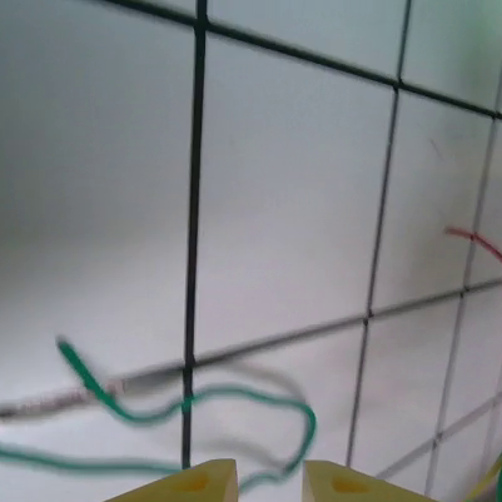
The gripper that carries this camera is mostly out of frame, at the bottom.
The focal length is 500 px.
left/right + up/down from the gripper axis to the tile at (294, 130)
Right: 0.009 meters / up: 0.050 meters.
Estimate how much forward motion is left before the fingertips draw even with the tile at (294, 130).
Roughly 0.107 meters.
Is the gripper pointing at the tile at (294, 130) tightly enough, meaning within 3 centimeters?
No.
